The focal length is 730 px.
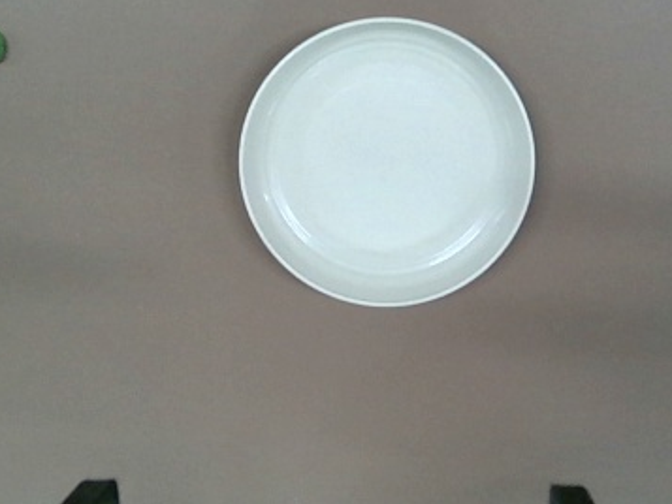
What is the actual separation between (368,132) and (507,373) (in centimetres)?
21.5

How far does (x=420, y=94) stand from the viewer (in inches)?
19.23

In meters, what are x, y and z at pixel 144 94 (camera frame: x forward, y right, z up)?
(0.506, -0.131, 0.108)

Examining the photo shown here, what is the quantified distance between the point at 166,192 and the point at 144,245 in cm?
4.5

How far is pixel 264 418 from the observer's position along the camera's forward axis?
58.4 centimetres

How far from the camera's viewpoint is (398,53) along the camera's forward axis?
0.477 metres

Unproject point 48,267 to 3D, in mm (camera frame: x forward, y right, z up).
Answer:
(553, -212, -12)

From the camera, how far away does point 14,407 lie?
0.595 meters

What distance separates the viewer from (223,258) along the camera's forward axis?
1.779 ft

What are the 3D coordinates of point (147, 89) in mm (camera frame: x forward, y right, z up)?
(505, -128, 111)

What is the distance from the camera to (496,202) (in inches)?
19.75

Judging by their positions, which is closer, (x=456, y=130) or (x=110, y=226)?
(x=456, y=130)

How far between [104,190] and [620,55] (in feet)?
1.219

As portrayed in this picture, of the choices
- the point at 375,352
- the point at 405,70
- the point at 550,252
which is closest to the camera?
the point at 405,70

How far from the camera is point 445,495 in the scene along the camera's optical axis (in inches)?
23.53

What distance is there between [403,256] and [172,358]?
19.7 centimetres

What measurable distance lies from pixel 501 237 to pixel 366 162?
0.354 ft

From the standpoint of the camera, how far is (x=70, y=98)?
0.510m

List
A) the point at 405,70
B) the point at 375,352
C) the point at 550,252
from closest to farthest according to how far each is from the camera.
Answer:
1. the point at 405,70
2. the point at 550,252
3. the point at 375,352

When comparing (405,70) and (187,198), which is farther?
(187,198)

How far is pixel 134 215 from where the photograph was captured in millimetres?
535

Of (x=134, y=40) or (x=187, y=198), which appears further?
(x=187, y=198)

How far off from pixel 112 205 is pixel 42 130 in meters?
0.069
